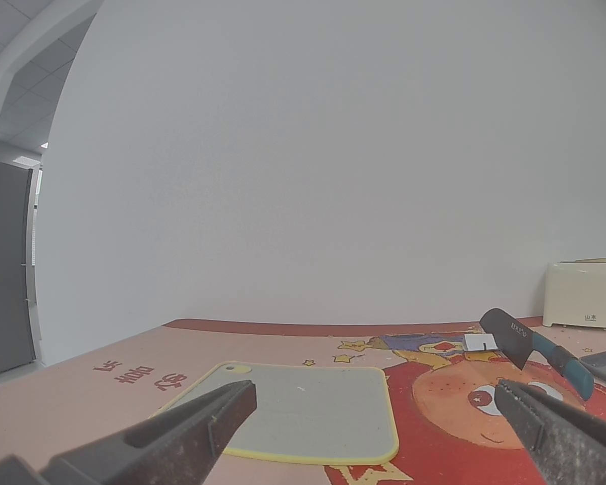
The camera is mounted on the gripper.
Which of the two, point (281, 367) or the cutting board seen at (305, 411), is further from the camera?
Point (281, 367)
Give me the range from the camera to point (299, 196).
Roughly 0.678 m
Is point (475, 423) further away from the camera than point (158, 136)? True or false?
False
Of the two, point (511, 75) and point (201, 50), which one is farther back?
Point (201, 50)
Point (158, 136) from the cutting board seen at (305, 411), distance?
Roughly 0.853 m
